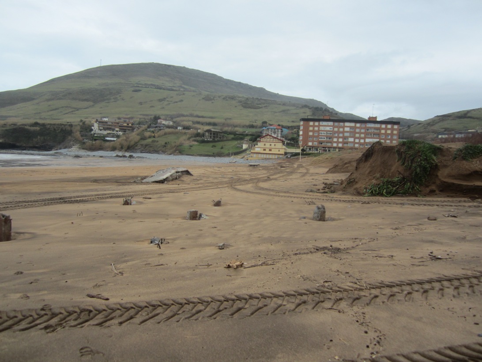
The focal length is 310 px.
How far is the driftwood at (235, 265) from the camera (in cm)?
387.7
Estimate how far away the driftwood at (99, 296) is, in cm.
299.0
